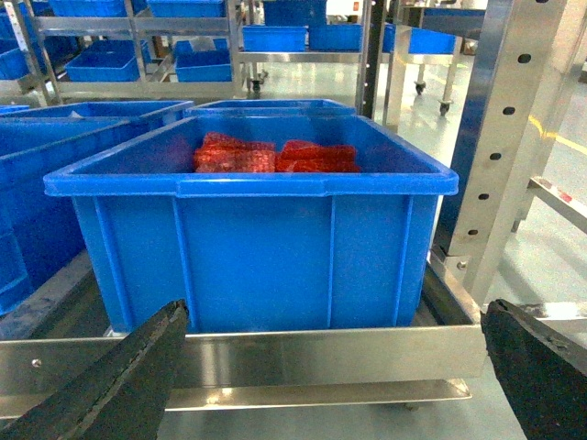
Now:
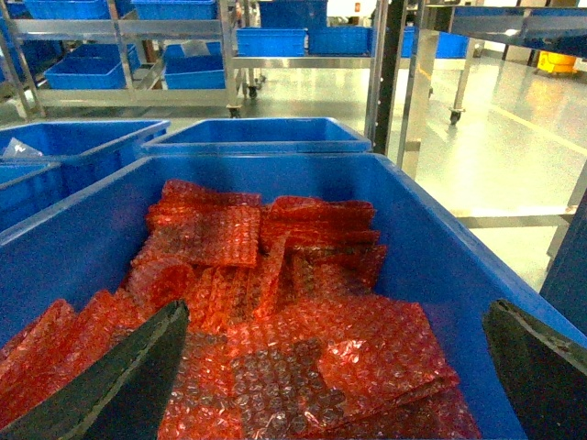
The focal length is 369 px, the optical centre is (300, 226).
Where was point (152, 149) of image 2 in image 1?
[195, 112]
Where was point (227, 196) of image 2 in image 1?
[251, 144]
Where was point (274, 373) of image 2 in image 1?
hidden
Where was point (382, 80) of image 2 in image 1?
[367, 65]
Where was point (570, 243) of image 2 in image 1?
[459, 143]
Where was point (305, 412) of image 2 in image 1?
hidden
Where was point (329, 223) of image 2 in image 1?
[324, 160]
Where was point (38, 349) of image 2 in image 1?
hidden
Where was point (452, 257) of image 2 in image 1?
[393, 153]
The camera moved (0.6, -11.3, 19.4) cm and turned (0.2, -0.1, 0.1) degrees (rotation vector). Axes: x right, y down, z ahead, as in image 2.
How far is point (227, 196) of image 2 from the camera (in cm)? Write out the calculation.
Same point in image 1: (251, 144)
Lens distortion: small
Without the rotation = (251, 144) rotated by (-0.2, 0.1, -0.1) degrees = (252, 145)
Shift in y = 145 - 196 = -51 px
Pixels from centre = 145 - 226 = -81 px
Depth = (focal length * move down - pixels from centre * move ahead) / shift = (369 * (-11.3) - (-81) * 19.4) / (-51) = (-4169.7 - (-1571.4)) / (-51) = -2598.3 / (-51) = 50.9 cm
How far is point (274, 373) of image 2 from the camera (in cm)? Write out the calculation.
Same point in image 1: hidden, so can't triangulate
Depth by eye ≈ 24.3 cm
